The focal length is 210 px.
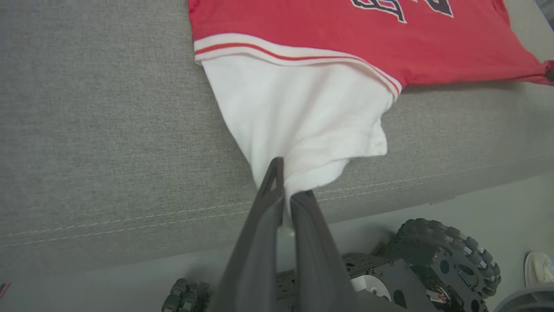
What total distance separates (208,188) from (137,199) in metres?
0.046

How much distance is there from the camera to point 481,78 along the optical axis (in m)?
0.233

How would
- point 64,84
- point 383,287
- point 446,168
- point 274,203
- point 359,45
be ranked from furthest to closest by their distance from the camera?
point 383,287, point 446,168, point 359,45, point 64,84, point 274,203

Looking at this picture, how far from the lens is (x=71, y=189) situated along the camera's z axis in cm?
12.6

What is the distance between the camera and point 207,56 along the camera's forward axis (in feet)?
0.483

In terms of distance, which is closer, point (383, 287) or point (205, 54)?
point (205, 54)

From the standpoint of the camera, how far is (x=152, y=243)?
15.0cm

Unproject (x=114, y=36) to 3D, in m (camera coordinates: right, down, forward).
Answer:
(-0.115, -0.079, 0.144)

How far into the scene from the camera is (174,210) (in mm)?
146

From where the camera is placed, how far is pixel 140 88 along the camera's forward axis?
0.470 feet

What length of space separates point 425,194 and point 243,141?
21.5 cm

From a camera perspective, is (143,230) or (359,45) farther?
(359,45)

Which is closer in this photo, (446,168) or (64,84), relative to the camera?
(64,84)

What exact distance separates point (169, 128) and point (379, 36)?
0.670 ft

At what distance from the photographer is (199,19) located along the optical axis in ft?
0.498

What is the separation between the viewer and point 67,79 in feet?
0.432

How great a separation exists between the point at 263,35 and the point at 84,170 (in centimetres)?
15.2

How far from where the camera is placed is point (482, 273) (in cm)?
39.1

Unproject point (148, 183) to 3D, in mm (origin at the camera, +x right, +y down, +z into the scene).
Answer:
(-86, 24, 139)

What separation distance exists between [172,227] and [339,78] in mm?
161

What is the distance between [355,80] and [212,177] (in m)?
0.125

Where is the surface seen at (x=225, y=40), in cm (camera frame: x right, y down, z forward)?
(-3.7, -7.6, 14.9)

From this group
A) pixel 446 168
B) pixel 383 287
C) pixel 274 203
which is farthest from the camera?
pixel 383 287
